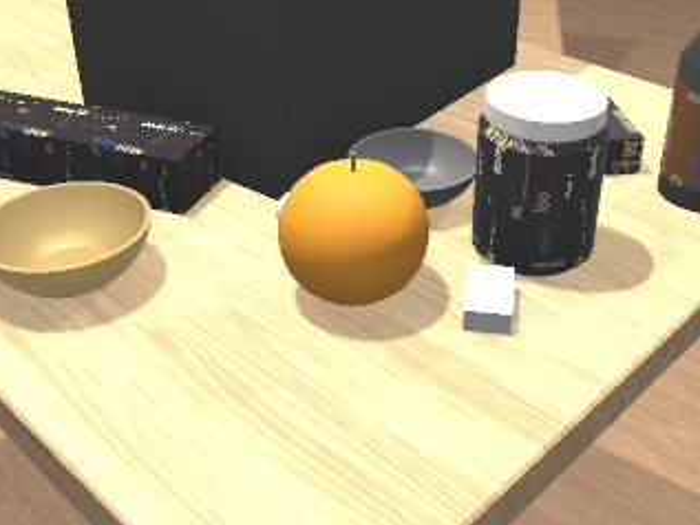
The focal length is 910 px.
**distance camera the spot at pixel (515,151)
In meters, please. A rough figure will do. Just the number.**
0.47

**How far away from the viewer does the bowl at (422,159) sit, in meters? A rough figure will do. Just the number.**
0.61

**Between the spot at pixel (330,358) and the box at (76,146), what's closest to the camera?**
spot at pixel (330,358)

